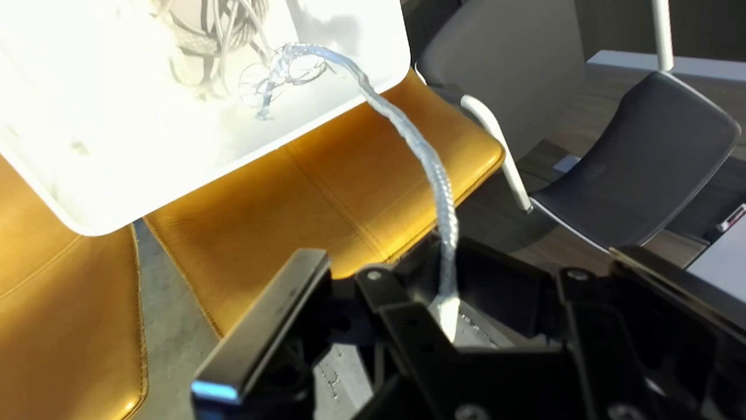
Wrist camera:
- Does reaching the tan leather seat at [333, 194] with the camera take a longer move than reaching the chair seat at [661, 149]?
= no
- Numbering them 1 and 2 from the left in this photo, which gets number 1, the tan leather seat at [333, 194] or the chair seat at [661, 149]?
= the tan leather seat
- Numbering them 1 and 2 from the right in this photo, which gets number 1, the tan leather seat at [333, 194] or the chair seat at [661, 149]?
= the chair seat
- Judging sizes from this photo as if everything were the same distance away, would you overestimate or underestimate the size of the tan leather seat at [333, 194] relative to the chair seat at [661, 149]?
= overestimate
